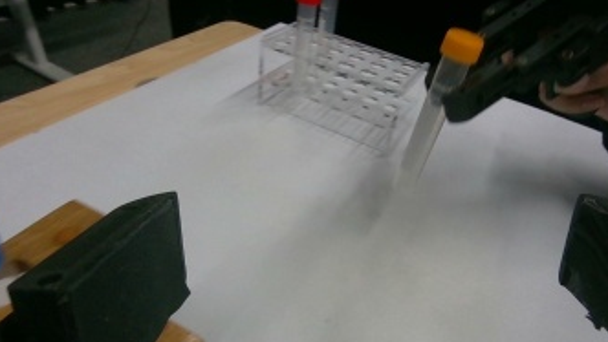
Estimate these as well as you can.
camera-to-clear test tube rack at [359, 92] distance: 37.3 cm.
